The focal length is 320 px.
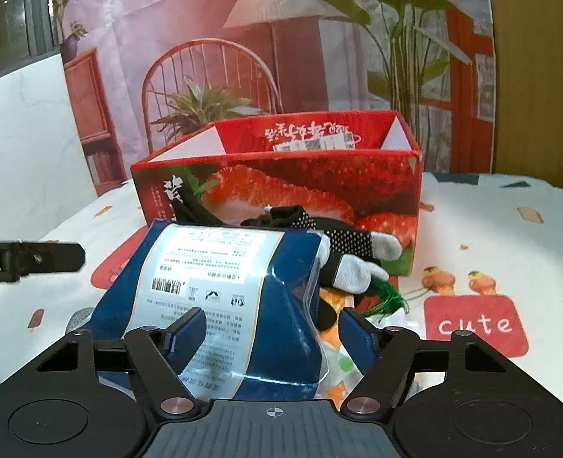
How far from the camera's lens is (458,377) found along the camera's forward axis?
2.41 inches

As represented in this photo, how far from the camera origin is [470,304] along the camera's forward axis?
0.256 m

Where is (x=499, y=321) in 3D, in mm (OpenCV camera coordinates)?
(198, 81, 230)

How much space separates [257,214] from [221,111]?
552mm

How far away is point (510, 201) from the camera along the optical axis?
426 millimetres

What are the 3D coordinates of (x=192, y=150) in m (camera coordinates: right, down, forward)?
(-0.134, -0.118, 0.456)

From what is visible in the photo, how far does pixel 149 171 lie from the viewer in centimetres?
33.2

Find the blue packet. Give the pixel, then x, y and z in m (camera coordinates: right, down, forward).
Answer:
(218, 281), at (-0.038, 0.032, 0.188)

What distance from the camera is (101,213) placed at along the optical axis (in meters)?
0.584

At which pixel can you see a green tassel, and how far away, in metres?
[388,303], 0.247 metres

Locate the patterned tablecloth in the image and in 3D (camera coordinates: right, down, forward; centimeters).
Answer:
[498, 239], at (27.8, 1.1, 33.9)

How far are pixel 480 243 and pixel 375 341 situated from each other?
330mm

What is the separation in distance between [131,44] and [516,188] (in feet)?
3.291

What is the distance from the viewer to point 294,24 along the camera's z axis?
0.611 m

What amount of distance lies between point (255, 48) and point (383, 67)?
298 millimetres

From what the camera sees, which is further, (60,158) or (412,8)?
(60,158)

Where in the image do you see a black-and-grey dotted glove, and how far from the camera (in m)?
(350, 247), 0.244 m

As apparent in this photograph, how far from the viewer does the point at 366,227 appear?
0.296 m

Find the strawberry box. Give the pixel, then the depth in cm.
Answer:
(286, 188), 29.6 cm

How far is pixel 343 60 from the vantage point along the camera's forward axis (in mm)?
628

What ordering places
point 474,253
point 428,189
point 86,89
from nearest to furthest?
point 474,253, point 428,189, point 86,89

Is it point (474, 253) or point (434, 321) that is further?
point (474, 253)
